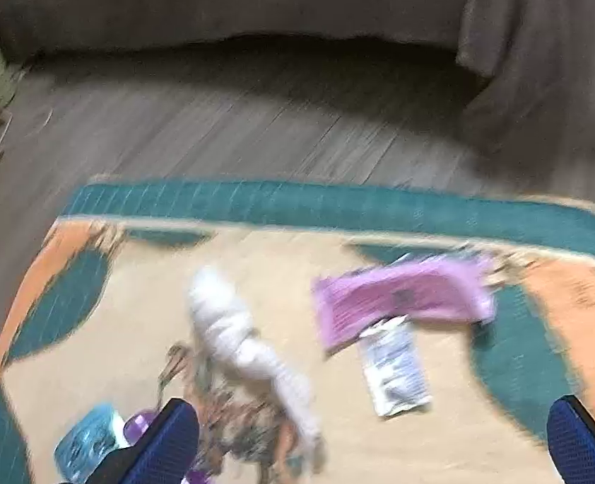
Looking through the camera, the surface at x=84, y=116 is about 1024 mm away.
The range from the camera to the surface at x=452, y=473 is 205 mm.
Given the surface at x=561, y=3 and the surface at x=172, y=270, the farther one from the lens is the surface at x=561, y=3.
